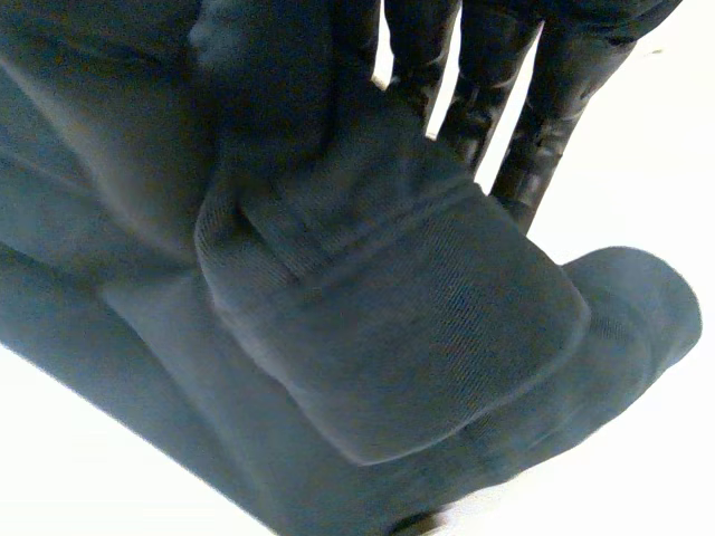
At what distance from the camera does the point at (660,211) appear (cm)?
46.5cm
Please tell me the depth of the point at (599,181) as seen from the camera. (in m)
0.498m
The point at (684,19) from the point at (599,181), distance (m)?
0.165m
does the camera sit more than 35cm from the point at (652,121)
yes
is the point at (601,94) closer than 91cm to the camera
yes
